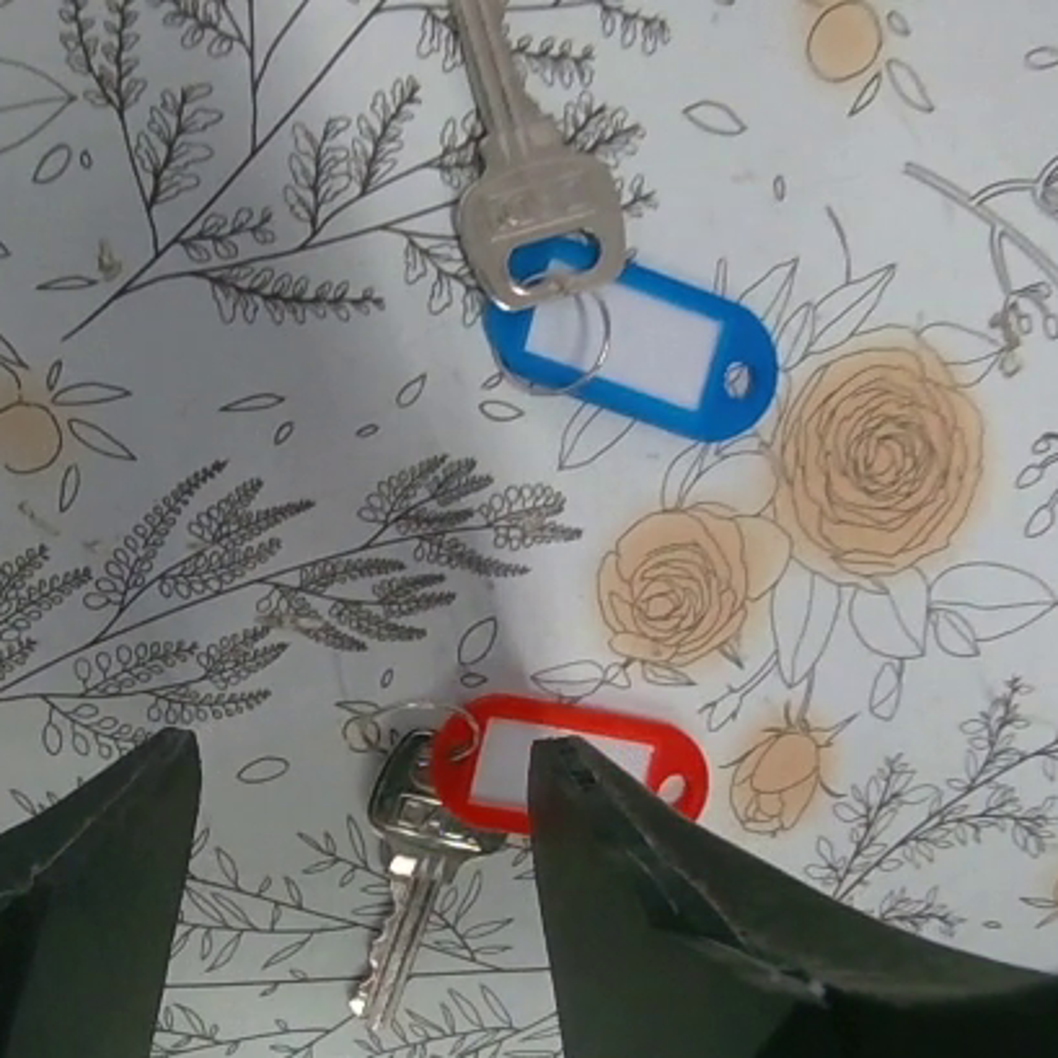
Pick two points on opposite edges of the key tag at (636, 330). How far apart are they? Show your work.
Physical size ~ 2.2 cm
Endpoints: (612, 410), (655, 272)
Size in the image = sqrt((655 - 612)**2 + (410 - 272)**2) = 145 px
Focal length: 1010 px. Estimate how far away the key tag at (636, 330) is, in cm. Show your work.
Distance = focal length * physical size / size in the image = 1010 * 2.2 / 145 = 15.3 cm
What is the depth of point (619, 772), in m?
0.13
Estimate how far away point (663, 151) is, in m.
0.15
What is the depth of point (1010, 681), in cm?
17.9
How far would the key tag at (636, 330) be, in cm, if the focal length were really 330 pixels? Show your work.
Distance = focal length * physical size / size in the image = 330 * 2.2 / 145 = 5.0 cm
